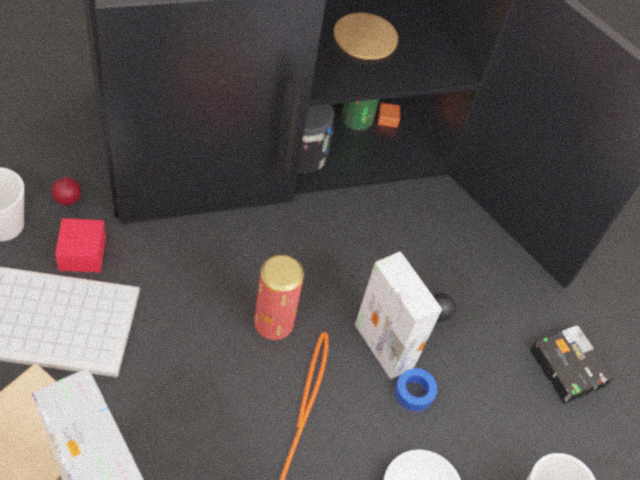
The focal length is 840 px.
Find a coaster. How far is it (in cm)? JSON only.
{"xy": [365, 36], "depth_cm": 120.2}
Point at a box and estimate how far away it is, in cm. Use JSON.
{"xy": [396, 314], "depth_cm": 103.6}
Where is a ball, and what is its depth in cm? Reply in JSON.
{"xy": [66, 191], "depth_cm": 118.9}
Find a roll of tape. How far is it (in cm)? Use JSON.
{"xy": [420, 379], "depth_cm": 111.6}
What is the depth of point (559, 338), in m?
1.16
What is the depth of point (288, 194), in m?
1.25
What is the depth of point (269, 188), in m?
1.23
